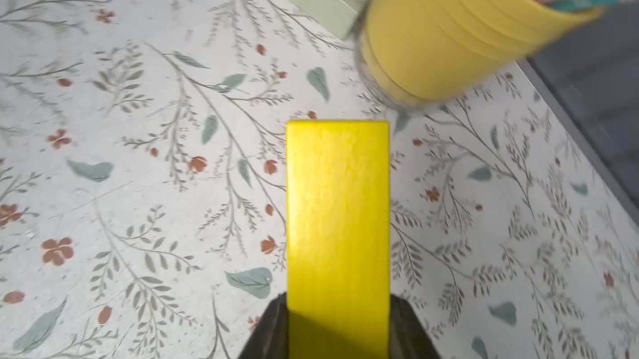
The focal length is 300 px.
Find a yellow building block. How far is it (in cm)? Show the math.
Location: (339, 282)
Opposite edges: (288, 269), (389, 269)
Size in pixels = 389 - 288 = 101 px
Real size ≈ 2.8 cm
Distance = focal length * real size / size in pixels = 300 * 2.8 / 101 = 8.3 cm
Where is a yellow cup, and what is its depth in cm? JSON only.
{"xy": [452, 23], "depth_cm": 17.3}
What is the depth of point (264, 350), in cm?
7.0
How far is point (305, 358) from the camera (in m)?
0.08
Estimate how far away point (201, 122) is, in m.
0.23
